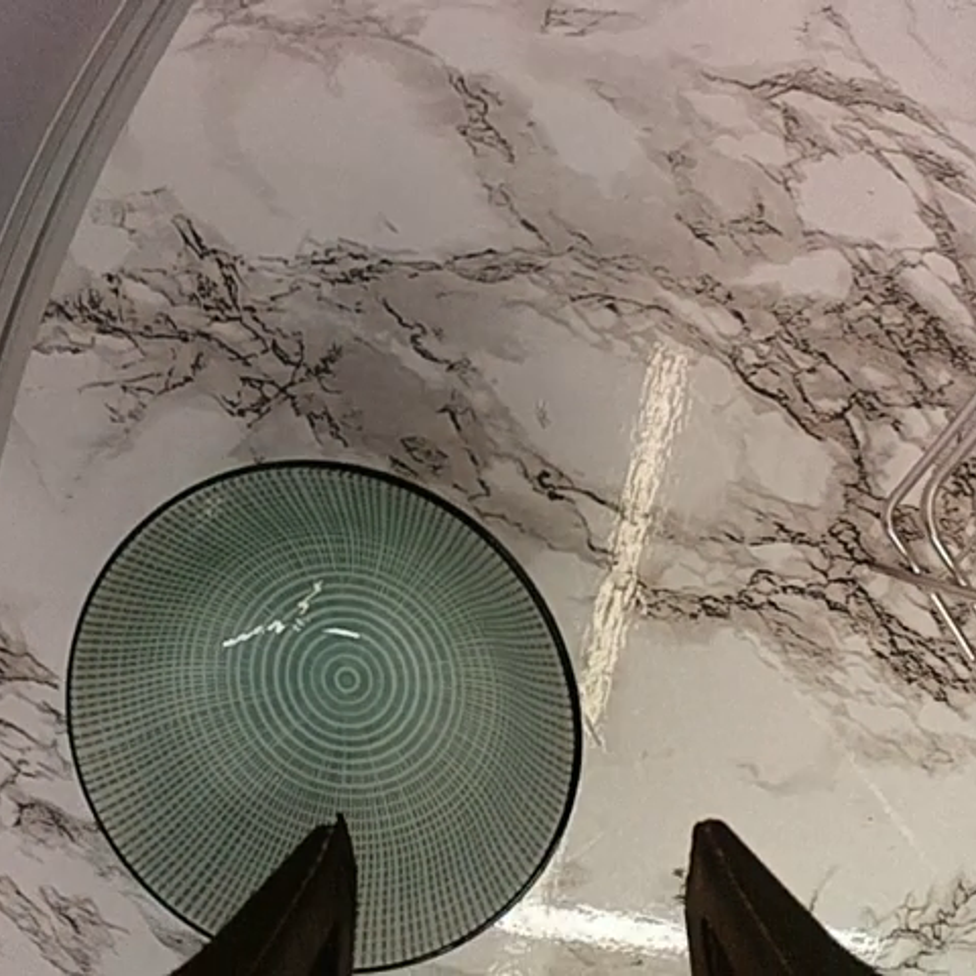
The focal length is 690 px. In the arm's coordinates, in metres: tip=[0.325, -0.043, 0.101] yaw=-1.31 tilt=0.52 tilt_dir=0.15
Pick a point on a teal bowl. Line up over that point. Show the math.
Teal bowl: at (308, 645)
Where the gripper would land: (507, 762)
Gap right in the picture ≈ -0.052 m
Gap up in the picture ≈ 0.022 m
Picture right, in the arm's axes = (cos(yaw), sin(yaw)) = (cos(-1.31), sin(-1.31)) = (0.258, -0.966)
Picture up, in the arm's axes = (-sin(yaw), cos(yaw)) = (0.966, 0.258)
Move = gap right · picture right + gap up · picture up = -0.052 · (0.258, -0.966) + 0.022 · (0.966, 0.258) = (0.008, 0.056) m
Goal = tip + move = (0.325, -0.043) + (0.008, 0.056) = (0.333, 0.013) m
Distance to move = √(0.008² + 0.056²) = 0.057 m
Lined up before the move (within 0.02 m)? 0.057 ≥ 0.02, so no
